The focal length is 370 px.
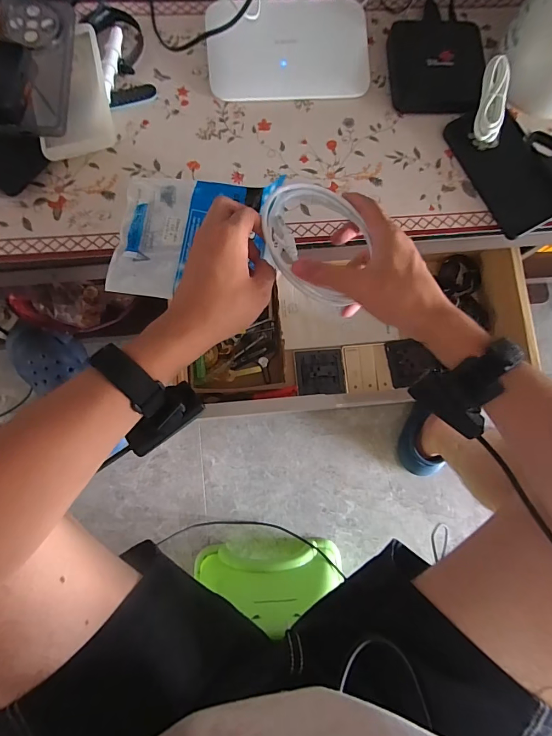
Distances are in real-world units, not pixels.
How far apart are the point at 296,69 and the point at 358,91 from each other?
0.082 metres

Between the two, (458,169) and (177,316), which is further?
(458,169)

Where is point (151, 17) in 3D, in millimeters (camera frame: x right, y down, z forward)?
(-158, -445, 469)

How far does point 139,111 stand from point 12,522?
465 mm

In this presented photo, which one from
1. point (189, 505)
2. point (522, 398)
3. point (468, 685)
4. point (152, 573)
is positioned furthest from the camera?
point (189, 505)

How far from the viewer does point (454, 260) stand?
66.5 cm

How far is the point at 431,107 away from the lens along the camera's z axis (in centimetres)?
46.7

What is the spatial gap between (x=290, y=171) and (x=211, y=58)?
16.9cm

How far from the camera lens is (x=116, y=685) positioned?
322 millimetres

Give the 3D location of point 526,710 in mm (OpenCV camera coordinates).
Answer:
(207, 284, 307)

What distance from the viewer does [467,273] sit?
68.1 cm

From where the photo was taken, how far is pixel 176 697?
33.9cm

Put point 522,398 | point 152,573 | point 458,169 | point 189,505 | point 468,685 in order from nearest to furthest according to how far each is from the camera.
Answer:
point 522,398 → point 468,685 → point 152,573 → point 458,169 → point 189,505

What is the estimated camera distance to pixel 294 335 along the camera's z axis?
25.73 inches

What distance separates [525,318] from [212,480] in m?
0.660

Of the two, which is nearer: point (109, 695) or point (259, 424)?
point (109, 695)

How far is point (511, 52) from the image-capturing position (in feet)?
1.479

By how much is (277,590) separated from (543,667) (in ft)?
1.327

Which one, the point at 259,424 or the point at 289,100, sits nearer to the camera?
the point at 289,100

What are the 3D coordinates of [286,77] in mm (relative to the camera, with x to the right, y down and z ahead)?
(13, -363, 462)

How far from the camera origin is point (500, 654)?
314 millimetres

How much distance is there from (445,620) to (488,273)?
55.3 centimetres

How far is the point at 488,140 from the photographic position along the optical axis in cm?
44.9
